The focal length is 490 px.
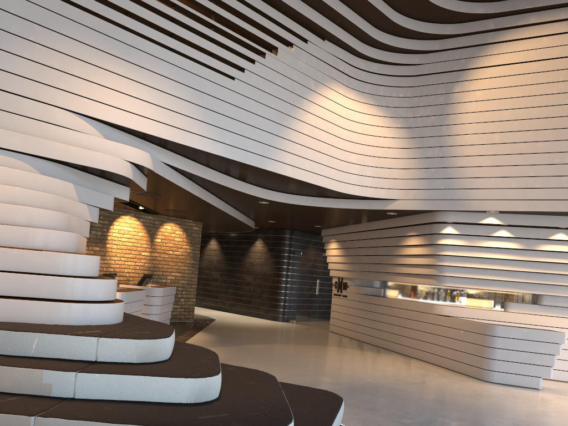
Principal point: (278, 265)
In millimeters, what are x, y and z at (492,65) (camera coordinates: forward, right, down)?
(7875, 3445, -3223)

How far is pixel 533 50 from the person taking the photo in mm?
7571

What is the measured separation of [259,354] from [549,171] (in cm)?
542

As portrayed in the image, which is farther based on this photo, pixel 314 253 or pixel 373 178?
pixel 314 253

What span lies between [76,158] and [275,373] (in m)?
3.83

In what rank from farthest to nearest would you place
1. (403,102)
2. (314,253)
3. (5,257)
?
(314,253)
(403,102)
(5,257)

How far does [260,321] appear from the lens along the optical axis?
13.7m

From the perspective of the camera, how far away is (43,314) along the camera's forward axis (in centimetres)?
353

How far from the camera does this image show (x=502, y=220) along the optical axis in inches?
314

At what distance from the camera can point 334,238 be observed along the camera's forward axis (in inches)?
499

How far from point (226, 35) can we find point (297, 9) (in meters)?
1.28

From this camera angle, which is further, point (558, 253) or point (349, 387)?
point (558, 253)

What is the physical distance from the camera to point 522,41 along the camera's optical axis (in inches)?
301

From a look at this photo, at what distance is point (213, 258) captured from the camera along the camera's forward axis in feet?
53.6

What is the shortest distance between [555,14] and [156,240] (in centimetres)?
879

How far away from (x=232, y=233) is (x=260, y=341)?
21.4ft

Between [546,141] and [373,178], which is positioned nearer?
[546,141]

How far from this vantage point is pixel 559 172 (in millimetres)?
7327

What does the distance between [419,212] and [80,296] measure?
21.3 feet

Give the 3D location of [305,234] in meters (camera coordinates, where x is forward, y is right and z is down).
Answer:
(14.17, 0.78, -0.90)

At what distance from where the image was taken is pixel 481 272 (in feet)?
28.0

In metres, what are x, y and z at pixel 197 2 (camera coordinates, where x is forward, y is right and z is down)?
(6.09, -1.00, -3.28)

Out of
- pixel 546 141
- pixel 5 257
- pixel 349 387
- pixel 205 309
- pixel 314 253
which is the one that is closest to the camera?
pixel 5 257
